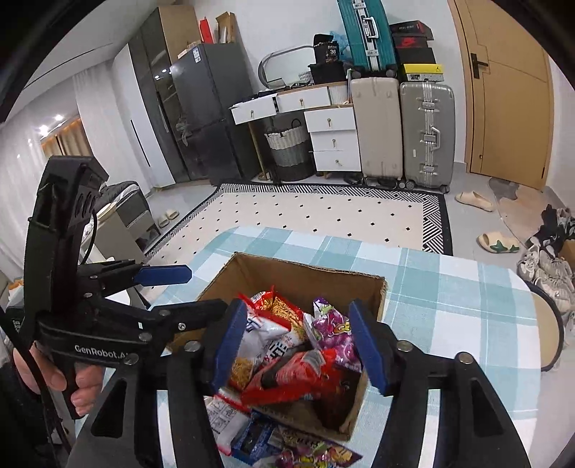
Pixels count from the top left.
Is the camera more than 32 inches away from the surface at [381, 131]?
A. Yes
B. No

A

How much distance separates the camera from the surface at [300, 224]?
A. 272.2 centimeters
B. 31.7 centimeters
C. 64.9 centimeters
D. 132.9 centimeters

D

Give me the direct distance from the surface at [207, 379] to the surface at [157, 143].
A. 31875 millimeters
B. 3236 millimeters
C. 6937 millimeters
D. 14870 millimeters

B

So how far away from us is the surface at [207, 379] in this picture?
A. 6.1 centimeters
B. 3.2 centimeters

A

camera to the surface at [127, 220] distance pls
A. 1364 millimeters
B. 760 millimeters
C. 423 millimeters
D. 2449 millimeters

A

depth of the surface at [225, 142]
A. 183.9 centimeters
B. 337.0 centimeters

A

